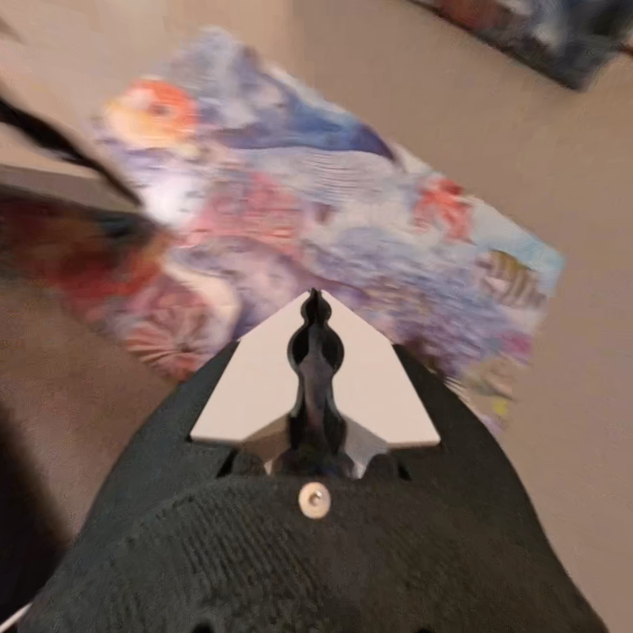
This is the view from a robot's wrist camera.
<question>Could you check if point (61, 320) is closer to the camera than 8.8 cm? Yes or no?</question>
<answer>No.</answer>
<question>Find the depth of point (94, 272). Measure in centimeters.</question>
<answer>14 cm or so.</answer>
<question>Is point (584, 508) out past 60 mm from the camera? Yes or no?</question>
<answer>Yes.</answer>
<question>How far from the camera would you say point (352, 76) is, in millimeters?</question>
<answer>204 mm.</answer>
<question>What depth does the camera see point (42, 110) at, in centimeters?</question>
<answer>I'd estimate 11 cm.</answer>
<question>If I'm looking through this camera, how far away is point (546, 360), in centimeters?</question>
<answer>Roughly 17 cm from the viewpoint.</answer>
